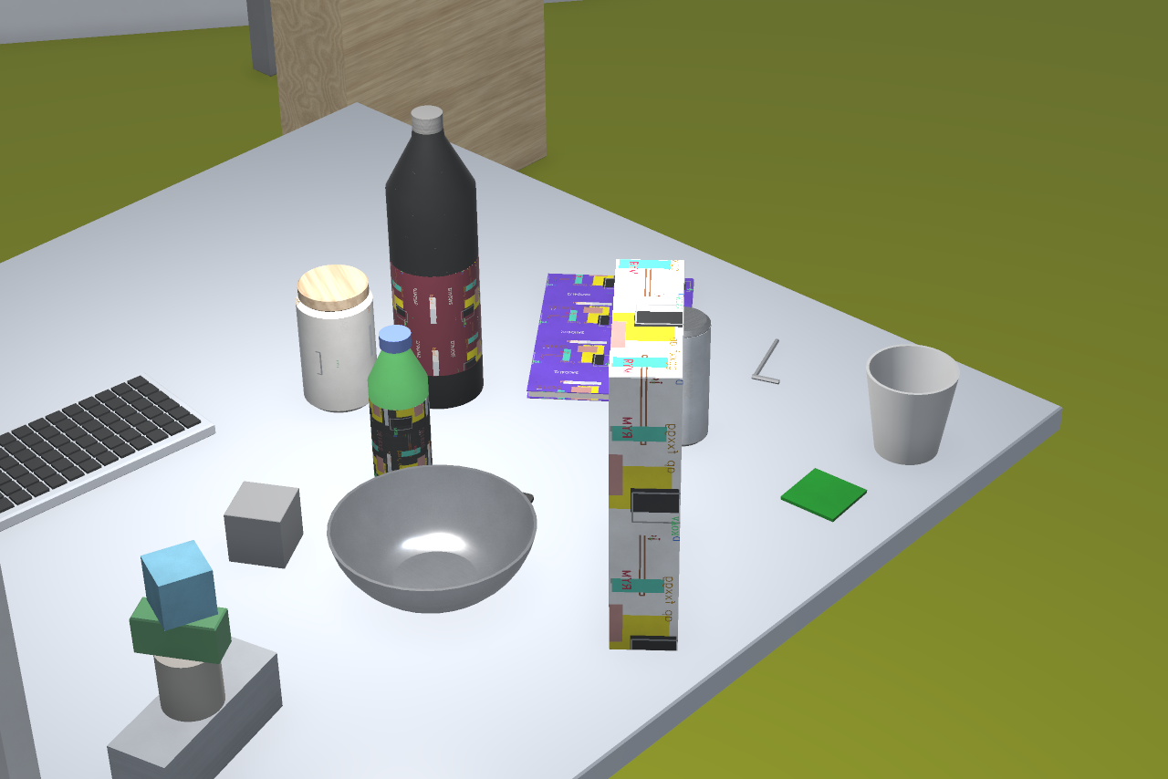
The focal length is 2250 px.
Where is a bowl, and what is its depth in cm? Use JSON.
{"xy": [432, 536], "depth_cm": 208.5}
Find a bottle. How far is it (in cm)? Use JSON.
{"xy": [436, 260], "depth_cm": 218.3}
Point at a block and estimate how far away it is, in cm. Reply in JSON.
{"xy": [179, 585], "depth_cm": 173.5}
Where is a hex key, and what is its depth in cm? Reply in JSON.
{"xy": [762, 365], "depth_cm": 233.4}
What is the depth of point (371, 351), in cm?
225.5
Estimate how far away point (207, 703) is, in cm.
179.8
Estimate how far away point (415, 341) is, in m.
2.24
